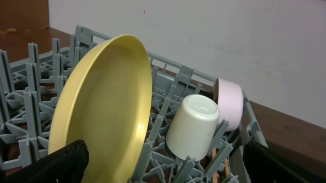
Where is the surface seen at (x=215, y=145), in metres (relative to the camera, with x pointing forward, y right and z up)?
(0.303, 0.094, -0.099)

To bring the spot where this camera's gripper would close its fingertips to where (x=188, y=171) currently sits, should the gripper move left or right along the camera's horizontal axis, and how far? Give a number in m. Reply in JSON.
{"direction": "right", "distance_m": 0.029}

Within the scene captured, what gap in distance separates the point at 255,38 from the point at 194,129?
0.439 metres

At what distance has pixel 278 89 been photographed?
0.577 meters

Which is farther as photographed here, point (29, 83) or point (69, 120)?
point (29, 83)

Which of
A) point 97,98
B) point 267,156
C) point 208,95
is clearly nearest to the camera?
point 267,156

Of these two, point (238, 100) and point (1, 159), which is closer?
point (1, 159)

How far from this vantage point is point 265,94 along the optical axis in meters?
0.593

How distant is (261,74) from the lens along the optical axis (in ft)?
1.853

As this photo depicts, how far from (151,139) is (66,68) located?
0.314 metres

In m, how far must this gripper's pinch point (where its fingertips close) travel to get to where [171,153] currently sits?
0.193

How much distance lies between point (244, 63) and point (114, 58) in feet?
1.655

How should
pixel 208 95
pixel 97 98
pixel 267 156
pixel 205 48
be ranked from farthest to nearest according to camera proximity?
pixel 205 48 → pixel 208 95 → pixel 97 98 → pixel 267 156

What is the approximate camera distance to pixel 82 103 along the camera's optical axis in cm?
14.9

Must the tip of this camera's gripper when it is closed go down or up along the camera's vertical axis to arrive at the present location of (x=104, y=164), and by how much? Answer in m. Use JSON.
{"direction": "down", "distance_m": 0.056}

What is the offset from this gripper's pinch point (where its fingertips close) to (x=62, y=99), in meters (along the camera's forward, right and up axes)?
(0.011, -0.065, 0.029)

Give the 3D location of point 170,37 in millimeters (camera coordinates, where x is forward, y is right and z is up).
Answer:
(562, 18, 186)

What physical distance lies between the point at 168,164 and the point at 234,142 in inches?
5.69

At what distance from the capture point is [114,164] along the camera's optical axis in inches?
8.75

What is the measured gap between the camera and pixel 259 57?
1.775 ft

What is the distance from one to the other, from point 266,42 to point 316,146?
341mm

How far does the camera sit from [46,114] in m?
0.274

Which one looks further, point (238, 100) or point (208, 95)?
point (208, 95)

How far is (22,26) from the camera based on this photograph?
53.4 cm

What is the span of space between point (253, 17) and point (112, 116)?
509 millimetres

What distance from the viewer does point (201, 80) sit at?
2.031ft

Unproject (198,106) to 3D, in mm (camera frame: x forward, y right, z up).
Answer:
(232, 47, -20)
